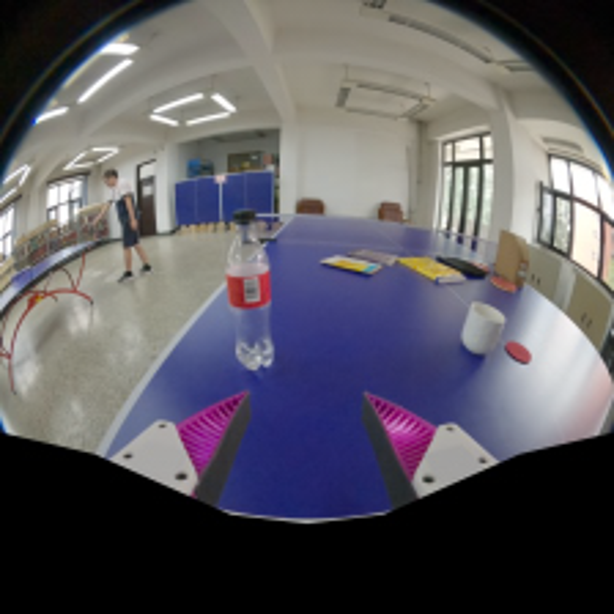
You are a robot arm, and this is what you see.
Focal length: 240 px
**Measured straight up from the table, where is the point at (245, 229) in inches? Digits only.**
8.7

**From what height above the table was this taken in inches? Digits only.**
10.4

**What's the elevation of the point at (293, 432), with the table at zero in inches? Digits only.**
0.0

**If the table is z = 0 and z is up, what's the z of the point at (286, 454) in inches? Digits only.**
0.0

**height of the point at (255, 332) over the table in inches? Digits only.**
3.1

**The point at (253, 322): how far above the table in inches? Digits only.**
3.7

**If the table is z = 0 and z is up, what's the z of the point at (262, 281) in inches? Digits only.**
6.0

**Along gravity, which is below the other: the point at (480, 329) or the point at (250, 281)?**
point at (480, 329)

